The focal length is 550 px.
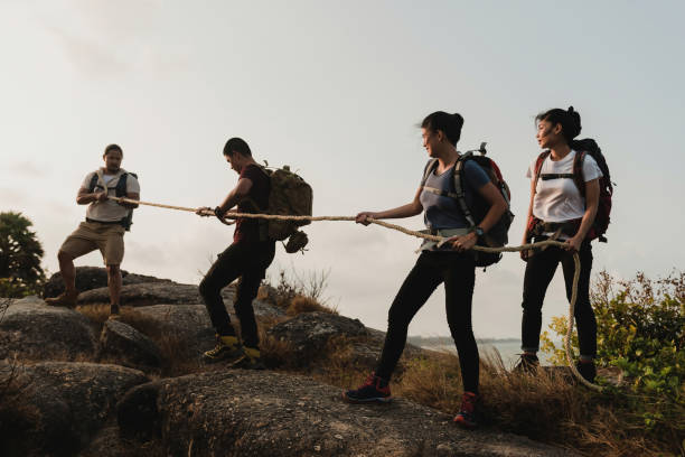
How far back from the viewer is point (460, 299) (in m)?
3.85

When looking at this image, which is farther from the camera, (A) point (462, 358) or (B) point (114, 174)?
(B) point (114, 174)

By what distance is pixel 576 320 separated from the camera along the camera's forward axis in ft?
15.3

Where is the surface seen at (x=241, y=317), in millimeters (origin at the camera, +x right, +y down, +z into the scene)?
(-1054, 926, 5715)

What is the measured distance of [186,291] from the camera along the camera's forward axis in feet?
39.1

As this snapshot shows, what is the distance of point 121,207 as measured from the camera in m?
8.24

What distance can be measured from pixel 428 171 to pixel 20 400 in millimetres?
3966

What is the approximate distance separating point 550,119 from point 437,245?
167 centimetres

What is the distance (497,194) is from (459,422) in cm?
166

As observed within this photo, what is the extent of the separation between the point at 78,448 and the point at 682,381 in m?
5.36

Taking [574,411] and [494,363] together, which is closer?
[574,411]

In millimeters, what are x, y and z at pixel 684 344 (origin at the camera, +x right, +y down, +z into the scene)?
(4255, 1442, 6832)

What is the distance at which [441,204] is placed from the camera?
3.89 meters

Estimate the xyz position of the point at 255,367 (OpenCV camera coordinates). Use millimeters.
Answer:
(-905, 1454, 5730)

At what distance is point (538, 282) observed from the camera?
4.60 meters

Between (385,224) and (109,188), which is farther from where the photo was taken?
(109,188)

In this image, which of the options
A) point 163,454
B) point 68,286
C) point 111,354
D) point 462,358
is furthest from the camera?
point 68,286

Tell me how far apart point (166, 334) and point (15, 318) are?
213cm

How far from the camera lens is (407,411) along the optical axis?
428 cm

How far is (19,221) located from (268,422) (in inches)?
847

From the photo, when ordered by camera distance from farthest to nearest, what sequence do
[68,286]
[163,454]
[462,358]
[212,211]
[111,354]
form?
[68,286] → [111,354] → [212,211] → [163,454] → [462,358]

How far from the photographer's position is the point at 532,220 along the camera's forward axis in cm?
476

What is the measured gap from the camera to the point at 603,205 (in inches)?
181
